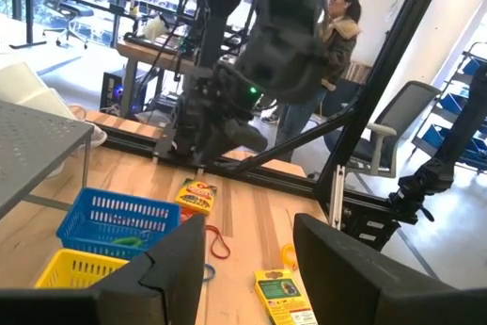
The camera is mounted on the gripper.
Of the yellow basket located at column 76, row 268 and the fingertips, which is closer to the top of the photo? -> the fingertips
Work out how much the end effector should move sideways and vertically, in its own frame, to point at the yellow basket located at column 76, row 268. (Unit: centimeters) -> left: 18.7 cm / down: 17.4 cm
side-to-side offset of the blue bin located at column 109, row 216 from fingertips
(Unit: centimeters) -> left: 19.4 cm
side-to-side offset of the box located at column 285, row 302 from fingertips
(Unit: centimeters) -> right: 7.6 cm
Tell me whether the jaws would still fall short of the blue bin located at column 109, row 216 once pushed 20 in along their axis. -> no
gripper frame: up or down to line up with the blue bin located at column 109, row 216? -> down
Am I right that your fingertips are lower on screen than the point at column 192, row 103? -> yes
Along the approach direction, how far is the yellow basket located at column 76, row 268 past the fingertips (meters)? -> roughly 0.201 m
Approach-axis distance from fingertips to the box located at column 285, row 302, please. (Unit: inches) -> roughly 10.0 in
